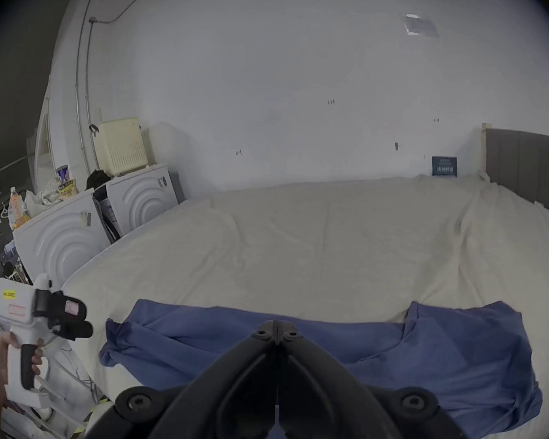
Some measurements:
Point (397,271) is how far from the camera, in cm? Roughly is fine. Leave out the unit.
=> 30
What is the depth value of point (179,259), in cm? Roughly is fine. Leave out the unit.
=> 50
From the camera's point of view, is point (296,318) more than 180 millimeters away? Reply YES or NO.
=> YES
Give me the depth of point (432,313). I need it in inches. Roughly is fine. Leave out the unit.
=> 7
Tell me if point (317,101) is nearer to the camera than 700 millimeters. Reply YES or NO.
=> NO
